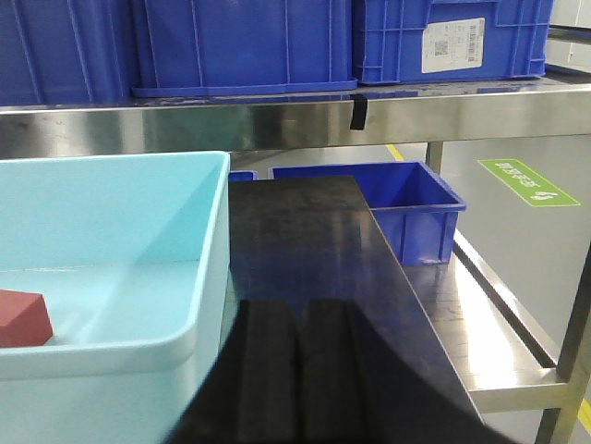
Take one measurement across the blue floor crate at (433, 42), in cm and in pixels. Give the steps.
True span: about 31.3 cm
Opposite edges: (354, 42), (545, 42)
Span in the image = 545 - 354 = 191 px
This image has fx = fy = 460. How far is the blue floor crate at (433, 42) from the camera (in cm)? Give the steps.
Distance = focal length * true span / span in the image = 460 * 31.3 / 191 = 75.4 cm
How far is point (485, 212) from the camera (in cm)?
250.7
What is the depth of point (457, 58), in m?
0.761
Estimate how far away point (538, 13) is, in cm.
73.1
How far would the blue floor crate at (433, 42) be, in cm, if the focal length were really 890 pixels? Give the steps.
Distance = focal length * true span / span in the image = 890 * 31.3 / 191 = 145.8 cm
